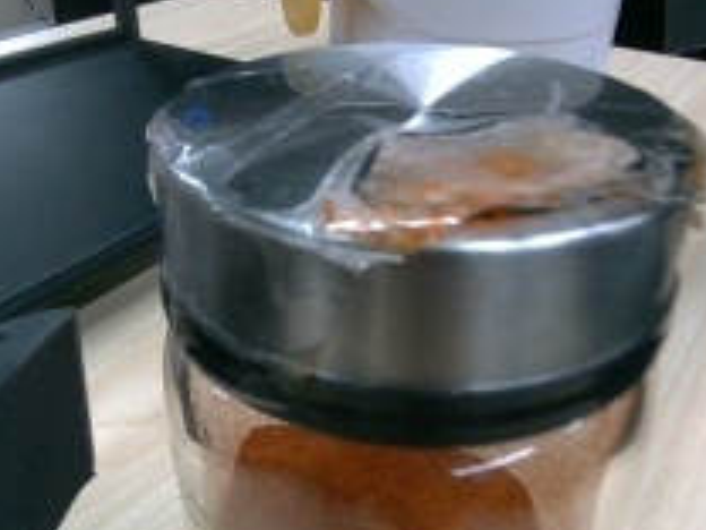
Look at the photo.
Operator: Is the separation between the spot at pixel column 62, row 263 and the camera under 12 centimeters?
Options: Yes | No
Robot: No
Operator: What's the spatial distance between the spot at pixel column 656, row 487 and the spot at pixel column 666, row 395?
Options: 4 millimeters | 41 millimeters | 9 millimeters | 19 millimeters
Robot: 41 millimeters
